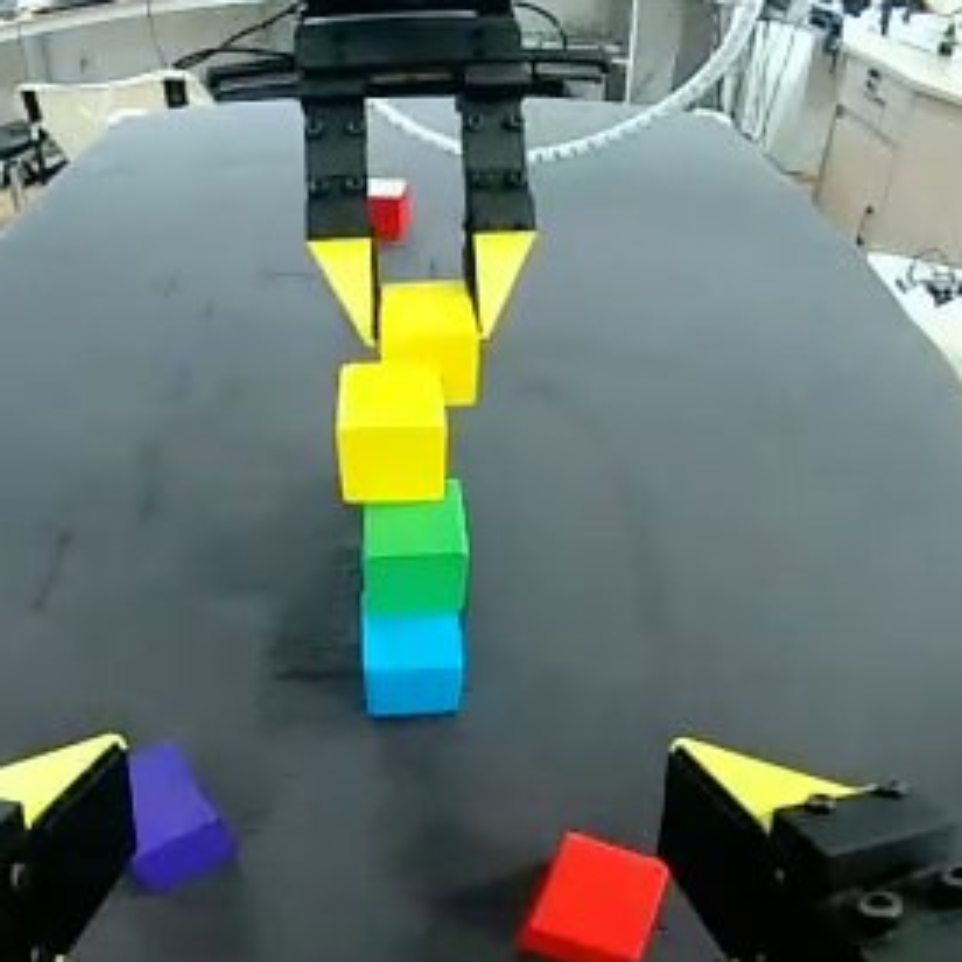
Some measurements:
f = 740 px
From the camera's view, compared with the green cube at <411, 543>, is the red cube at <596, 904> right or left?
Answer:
right
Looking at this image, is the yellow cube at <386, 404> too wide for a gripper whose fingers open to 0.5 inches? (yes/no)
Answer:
Yes
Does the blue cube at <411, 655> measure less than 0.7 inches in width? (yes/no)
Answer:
No
